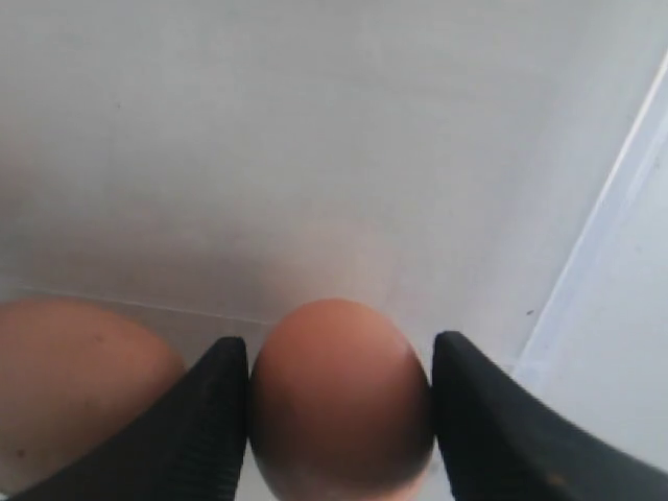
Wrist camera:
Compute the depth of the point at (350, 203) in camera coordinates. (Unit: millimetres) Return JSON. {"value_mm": 130}
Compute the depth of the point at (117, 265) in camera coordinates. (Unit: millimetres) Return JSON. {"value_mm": 132}
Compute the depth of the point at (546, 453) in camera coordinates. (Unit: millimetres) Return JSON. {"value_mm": 70}
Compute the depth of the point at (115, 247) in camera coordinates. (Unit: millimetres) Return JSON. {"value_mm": 130}
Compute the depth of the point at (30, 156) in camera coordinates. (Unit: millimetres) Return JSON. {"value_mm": 117}
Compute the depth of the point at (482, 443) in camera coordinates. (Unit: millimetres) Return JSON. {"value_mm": 86}
